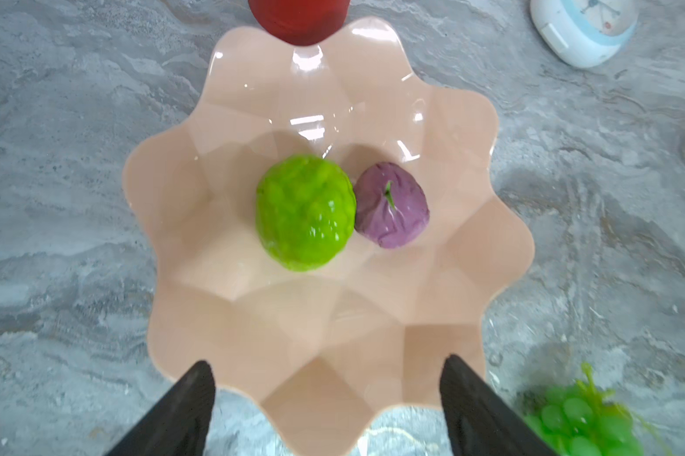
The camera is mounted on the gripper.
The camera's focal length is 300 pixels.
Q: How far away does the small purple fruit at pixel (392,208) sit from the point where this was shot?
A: Close to 19.3 cm.
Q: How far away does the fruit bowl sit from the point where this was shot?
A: Close to 20.9 cm.
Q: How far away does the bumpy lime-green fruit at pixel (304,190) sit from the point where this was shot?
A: Close to 16.8 cm.
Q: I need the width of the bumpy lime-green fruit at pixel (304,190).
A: It's about 6.0 cm across.
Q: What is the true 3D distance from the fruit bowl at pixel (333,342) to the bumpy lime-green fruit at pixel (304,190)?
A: Roughly 10.8 cm in a straight line.
